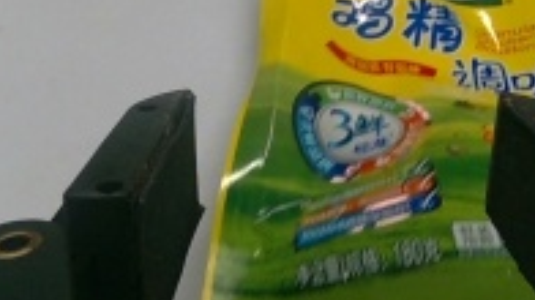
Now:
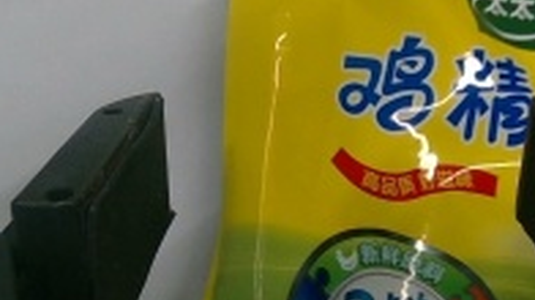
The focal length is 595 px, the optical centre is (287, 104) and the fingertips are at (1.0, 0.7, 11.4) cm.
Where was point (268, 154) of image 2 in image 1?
[286, 34]
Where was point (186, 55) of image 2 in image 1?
[235, 5]
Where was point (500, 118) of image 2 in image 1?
[438, 35]
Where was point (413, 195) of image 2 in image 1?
[378, 72]
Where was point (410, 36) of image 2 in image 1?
out of view
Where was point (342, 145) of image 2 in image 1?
[332, 38]
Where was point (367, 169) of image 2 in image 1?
[348, 54]
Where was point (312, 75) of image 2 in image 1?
[314, 3]
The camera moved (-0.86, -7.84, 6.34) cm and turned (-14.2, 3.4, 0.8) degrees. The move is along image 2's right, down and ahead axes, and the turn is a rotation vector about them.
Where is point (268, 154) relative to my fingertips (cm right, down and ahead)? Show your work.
Match in image 1: (286, 34)
Lens distortion: small
Corrected for the turn = (286, 34) rotated by (14.2, -3.4, -0.8) degrees = (247, -123)
Parallax in y = -123 − 154 = -277 px
Pixels from centre = -123 − 104 = -227 px
Depth = (focal length × move down − pixels from centre × move ahead) / parallax = (595 × (-7.84) − (-227) × 6.34) / (-277) = (-4664.8 − (-1439.18)) / (-277) = -3225.62 / (-277) = 11.6 cm
Right of the camera = (x − centre x) × depth / focal length = (268 − 287) × 11.6 / 595 = -0.4 cm
Down from the camera = (y − centre y) × depth / focal length = (154 − 104) × 11.6 / 595 = 1.0 cm
From the fingertips = (right, down, depth) − fingertips = (-0.4, 1.0, 11.6) − (1.0, 0.7, 11.4) = (-1.4, 0.3, 0.2) cm
Between the fingers? yes
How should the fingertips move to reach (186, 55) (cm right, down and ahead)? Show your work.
Match in image 1: (235, 5)
Lens distortion: small
Corrected for the turn = (235, 5) rotated by (14.2, -3.4, -0.8) degrees = (191, -157)
Parallax in y = -157 − 55 = -212 px
Pixels from centre = -157 − 104 = -261 px
Depth = (focal length × move down − pixels from centre × move ahead) / parallax = (595 × (-7.84) − (-261) × 6.34) / (-212) = (-4664.8 − (-1654.74)) / (-212) = -3010.06 / (-212) = 14.2 cm
Right of the camera = (x − centre x) × depth / focal length = (186 − 287) × 14.2 / 595 = -2.4 cm
Down from the camera = (y − centre y) × depth / focal length = (55 − 104) × 14.2 / 595 = -1.2 cm
From the fingertips = (right, down, depth) − fingertips = (-2.4, -1.2, 14.2) − (1.0, 0.7, 11.4) = (-3.4, -1.9, 2.8) cm
Between the fingers? no
